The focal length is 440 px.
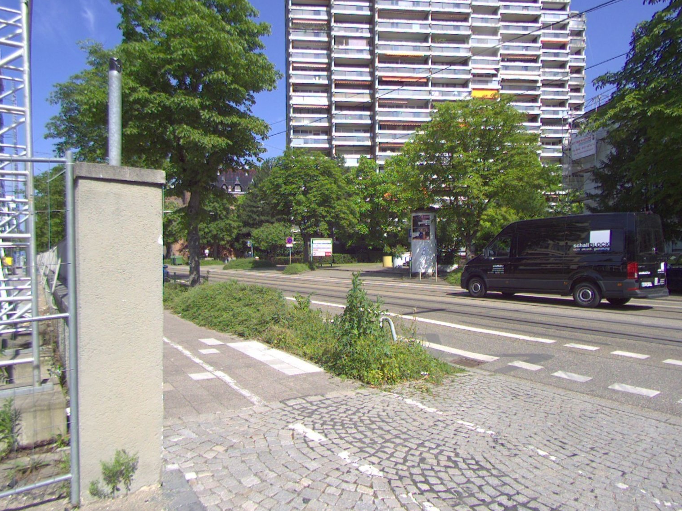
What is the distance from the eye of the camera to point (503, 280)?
14757mm

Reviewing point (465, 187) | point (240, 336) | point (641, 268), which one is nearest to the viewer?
point (240, 336)

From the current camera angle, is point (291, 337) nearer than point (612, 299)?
Yes

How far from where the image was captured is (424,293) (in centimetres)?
1640

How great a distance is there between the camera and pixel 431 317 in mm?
10742

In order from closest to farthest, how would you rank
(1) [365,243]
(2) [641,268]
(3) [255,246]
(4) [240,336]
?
(4) [240,336] < (2) [641,268] < (1) [365,243] < (3) [255,246]

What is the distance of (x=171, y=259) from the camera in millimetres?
70586

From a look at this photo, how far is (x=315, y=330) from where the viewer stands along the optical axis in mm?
7855

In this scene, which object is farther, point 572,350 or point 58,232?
point 572,350

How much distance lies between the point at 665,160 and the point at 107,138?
2023cm

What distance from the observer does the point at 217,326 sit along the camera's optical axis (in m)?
9.05

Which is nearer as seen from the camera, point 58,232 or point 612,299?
point 58,232

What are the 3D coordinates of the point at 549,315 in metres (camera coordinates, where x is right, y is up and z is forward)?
(4.90, -1.37, 10.75)

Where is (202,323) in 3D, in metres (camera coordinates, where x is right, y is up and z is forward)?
(-3.07, -1.45, 9.62)

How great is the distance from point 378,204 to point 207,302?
45087 millimetres

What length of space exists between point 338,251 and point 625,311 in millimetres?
44286

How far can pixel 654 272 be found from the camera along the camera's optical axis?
37.3ft

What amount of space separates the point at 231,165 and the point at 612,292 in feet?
37.5

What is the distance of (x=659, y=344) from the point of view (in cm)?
773

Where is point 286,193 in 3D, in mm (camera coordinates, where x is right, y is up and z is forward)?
(-4770, 5167, 38168)

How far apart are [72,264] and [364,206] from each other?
152 ft

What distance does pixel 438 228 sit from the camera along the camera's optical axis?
31.7 m

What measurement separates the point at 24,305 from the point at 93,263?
1580 mm
